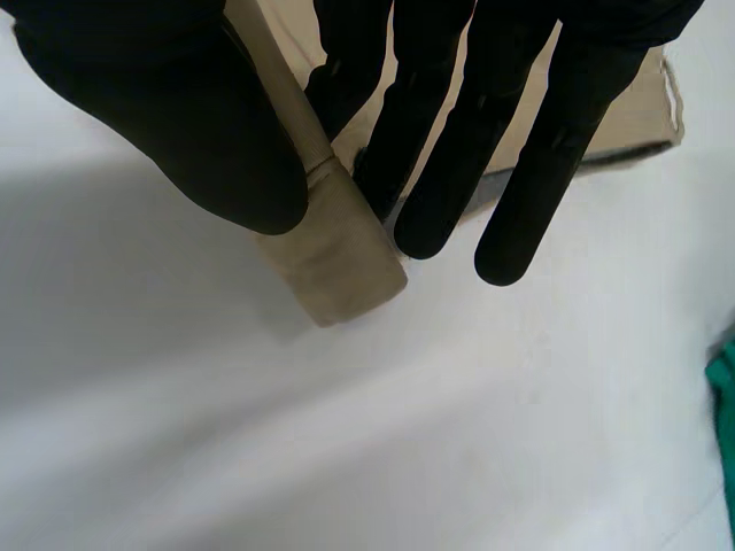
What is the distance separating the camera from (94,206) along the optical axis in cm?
17.4

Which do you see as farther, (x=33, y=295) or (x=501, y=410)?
(x=501, y=410)

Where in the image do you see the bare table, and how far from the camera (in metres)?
(345, 436), 0.208 metres

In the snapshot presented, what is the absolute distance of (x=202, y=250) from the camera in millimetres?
190

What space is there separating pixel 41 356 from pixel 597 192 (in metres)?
0.335

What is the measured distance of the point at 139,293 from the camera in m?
0.178

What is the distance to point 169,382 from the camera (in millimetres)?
178

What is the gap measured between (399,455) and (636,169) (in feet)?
0.944

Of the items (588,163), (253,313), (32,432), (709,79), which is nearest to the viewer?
(32,432)

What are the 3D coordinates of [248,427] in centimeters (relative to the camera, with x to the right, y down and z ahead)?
(-4.8, 6.5, 18.9)

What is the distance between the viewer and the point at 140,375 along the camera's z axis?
0.570ft

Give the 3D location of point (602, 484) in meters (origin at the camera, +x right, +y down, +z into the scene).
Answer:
(0.150, 0.134, 0.282)

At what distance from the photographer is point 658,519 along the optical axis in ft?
0.995

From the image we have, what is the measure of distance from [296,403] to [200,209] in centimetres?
9.4

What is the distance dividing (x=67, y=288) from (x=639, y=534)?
35.6 centimetres

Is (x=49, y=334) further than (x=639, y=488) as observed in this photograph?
No

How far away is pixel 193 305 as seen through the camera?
18.6 centimetres

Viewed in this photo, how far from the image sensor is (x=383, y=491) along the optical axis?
0.696 ft
